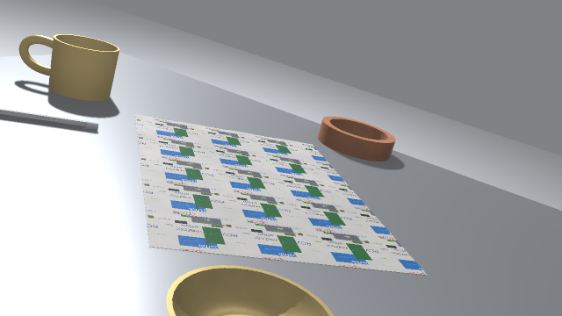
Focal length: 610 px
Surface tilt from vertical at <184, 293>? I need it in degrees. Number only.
36
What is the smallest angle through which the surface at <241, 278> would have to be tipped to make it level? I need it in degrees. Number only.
56
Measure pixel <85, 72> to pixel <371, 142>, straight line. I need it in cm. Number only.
33
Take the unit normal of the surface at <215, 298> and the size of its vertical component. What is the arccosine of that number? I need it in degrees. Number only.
39
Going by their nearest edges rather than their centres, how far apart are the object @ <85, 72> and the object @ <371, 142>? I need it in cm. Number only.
25
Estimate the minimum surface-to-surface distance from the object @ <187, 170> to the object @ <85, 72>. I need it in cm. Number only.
5
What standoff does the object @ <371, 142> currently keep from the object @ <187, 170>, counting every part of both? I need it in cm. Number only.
2
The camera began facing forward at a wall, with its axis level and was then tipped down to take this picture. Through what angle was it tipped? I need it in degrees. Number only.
17
